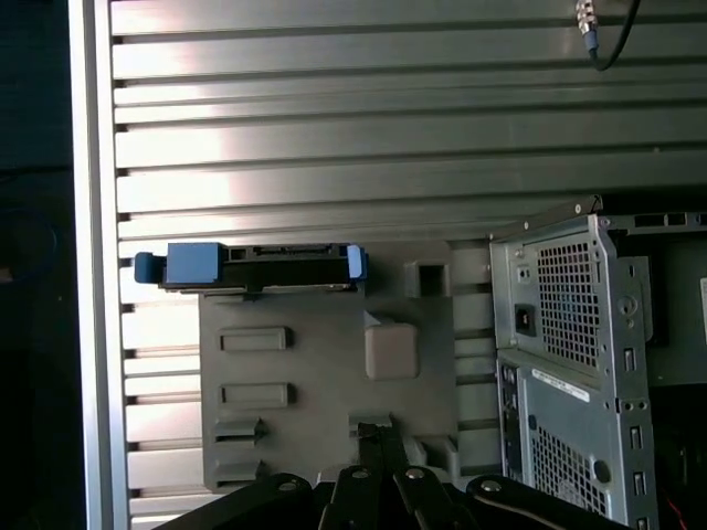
depth reading for the surface at column 230, row 340 = 36 cm
deeper of the surface at column 46, row 513 and the surface at column 672, row 458 = The surface at column 46, row 513
est. distance the surface at column 672, row 458 to the surface at column 399, row 310 = 26 cm
distance between the surface at column 270, row 428 and the surface at column 46, row 513 = 125 cm
range the surface at column 208, row 348 to the surface at column 243, row 313 = 4 cm
